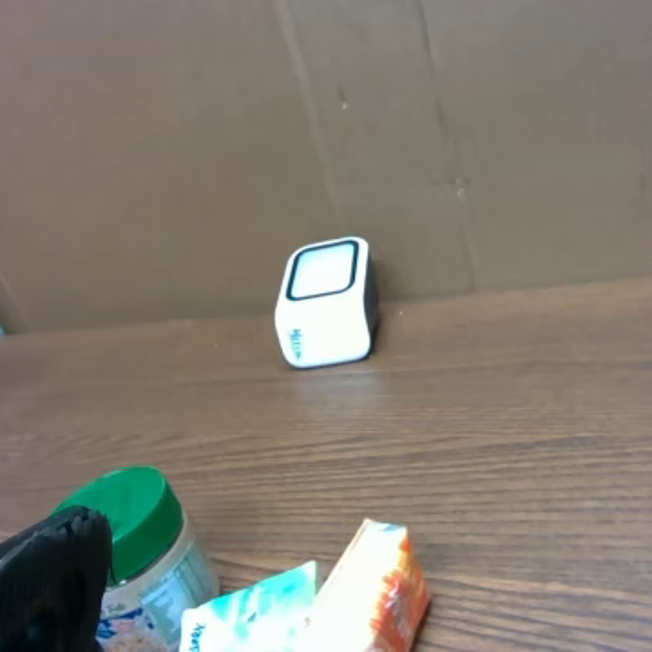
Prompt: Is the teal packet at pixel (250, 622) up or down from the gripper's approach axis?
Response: down

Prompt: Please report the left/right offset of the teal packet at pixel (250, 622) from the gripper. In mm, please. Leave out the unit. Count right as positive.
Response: -69

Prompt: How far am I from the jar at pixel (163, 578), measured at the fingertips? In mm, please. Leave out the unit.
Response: 235

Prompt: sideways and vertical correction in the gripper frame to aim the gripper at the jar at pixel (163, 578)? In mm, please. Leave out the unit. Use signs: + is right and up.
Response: (-112, -158)

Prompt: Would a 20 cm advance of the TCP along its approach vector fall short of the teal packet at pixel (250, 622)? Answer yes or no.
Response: No

